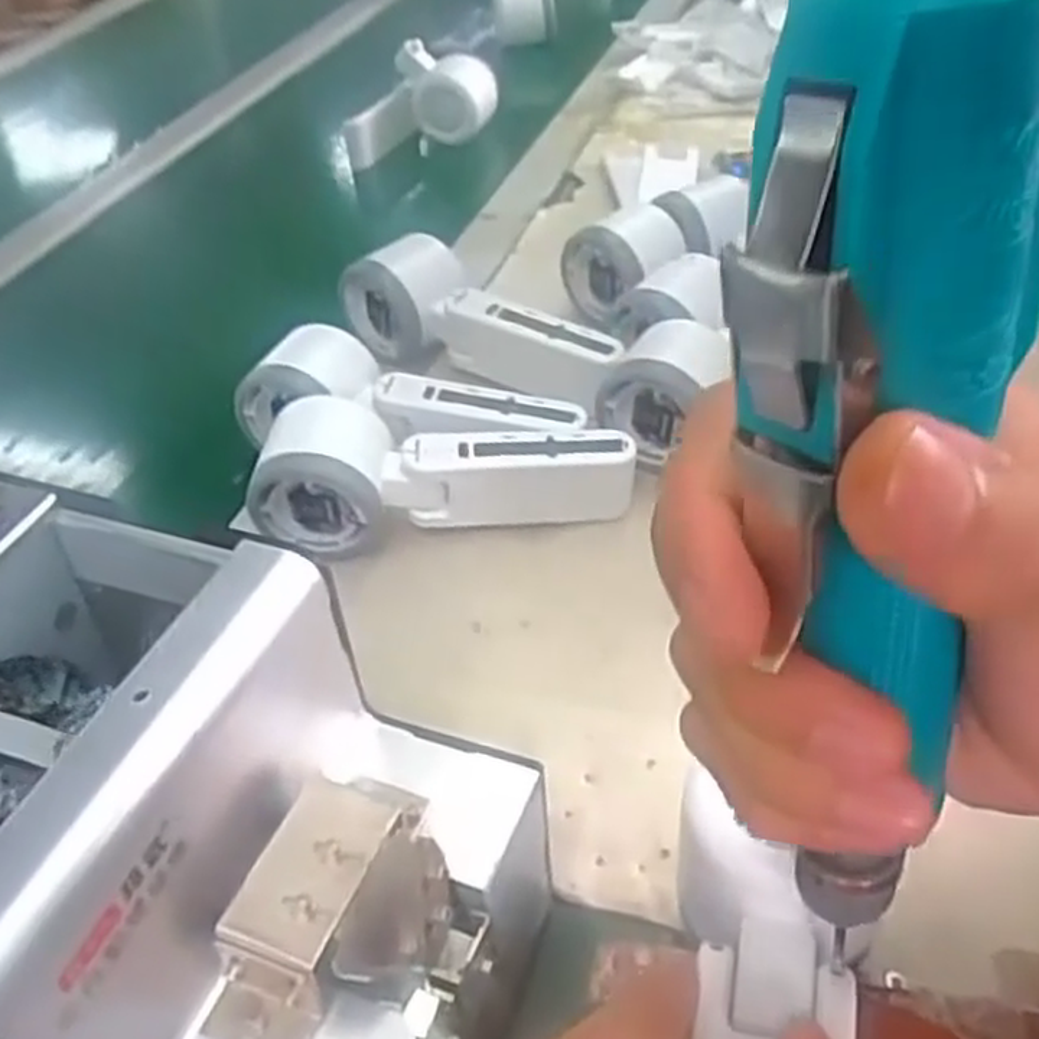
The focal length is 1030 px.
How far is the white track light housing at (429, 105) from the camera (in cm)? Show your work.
Endpoints: (342, 128), (497, 84)
Physical size ≈ 12.7 cm
Size in pixels = sqrt((497 - 342)^2 + (128 - 84)^2) = 161 px
Distance from the camera = focal length * physical size / size in pixels = 1030 * 12.7 / 161 = 81.2 cm
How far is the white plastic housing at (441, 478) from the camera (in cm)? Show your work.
Endpoints: (253, 468), (624, 512)
Physical size ≈ 16.8 cm
Size in pixels = sqrt((624 - 253)^2 + (512 - 468)^2) = 374 px
Distance from the camera = focal length * physical size / size in pixels = 1030 * 16.8 / 374 = 46.3 cm
